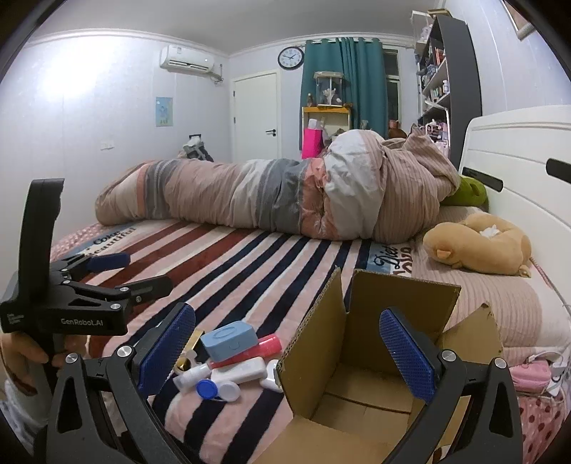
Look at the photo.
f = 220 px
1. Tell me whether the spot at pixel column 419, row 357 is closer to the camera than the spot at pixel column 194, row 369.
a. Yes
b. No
a
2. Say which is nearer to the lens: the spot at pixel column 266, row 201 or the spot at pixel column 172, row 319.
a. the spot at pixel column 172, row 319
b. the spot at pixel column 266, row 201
a
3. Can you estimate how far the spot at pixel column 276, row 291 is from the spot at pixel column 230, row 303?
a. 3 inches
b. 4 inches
b
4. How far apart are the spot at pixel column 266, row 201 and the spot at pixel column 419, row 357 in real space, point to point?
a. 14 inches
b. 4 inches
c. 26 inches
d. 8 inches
c
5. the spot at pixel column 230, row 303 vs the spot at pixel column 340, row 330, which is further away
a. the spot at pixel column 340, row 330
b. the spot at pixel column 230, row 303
b
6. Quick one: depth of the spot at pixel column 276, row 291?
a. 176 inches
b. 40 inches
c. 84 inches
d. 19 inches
d
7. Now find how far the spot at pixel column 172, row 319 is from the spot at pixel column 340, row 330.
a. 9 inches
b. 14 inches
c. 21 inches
a
